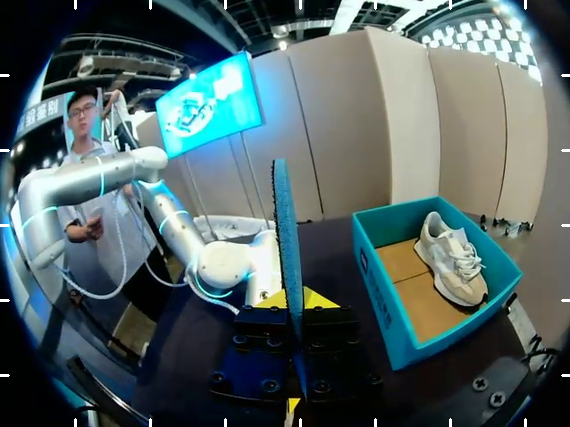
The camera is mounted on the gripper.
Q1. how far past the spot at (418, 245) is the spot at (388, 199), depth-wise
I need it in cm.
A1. 98.5

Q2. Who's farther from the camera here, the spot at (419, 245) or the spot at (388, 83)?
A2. spot at (388, 83)

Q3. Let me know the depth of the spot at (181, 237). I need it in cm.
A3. 41.0

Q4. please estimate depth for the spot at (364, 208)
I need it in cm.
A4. 162.1

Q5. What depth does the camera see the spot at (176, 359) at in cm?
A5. 31.7

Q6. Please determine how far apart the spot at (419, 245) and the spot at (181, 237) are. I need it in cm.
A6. 63.4

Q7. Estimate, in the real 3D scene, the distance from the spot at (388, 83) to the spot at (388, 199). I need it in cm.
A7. 96.0

